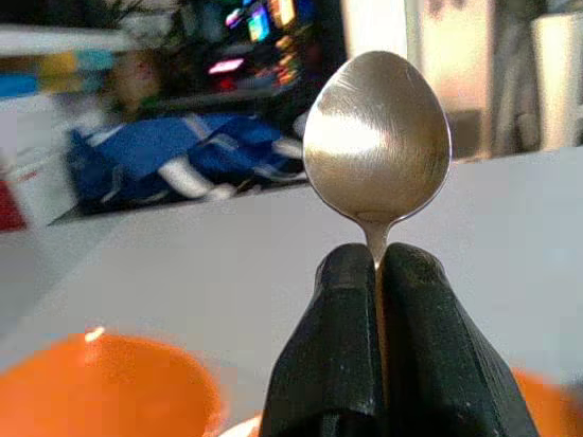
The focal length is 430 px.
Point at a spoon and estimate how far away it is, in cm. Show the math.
Position in the image: (375, 137)
Endpoints: (327, 202), (428, 84)
Apparent span = sqrt((428 - 327)^2 + (202 - 84)^2) = 155 px
Real span: about 4.7 cm
Depth = focal length * real span / apparent span = 430 * 4.7 / 155 = 13.0 cm
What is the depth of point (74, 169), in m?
0.780
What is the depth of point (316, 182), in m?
0.126
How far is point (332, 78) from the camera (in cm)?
13.5
